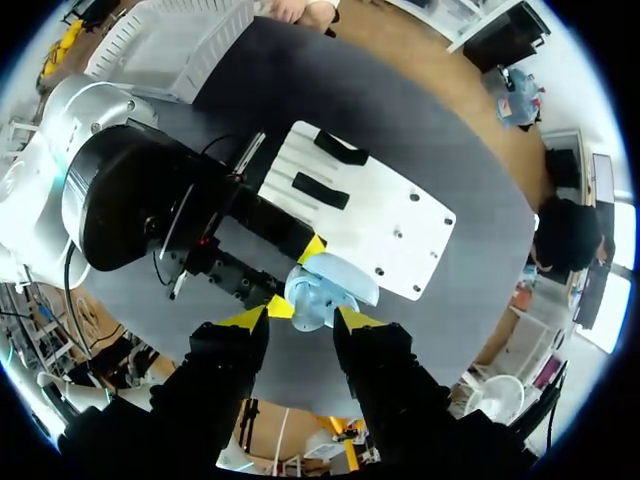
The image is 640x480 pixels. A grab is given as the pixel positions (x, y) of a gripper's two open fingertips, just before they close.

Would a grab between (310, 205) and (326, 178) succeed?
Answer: Yes

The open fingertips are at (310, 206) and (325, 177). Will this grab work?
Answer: Yes

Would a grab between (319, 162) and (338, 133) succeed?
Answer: Yes

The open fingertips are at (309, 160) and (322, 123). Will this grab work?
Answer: Yes

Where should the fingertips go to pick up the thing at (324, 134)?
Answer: [[331, 165], [344, 138]]

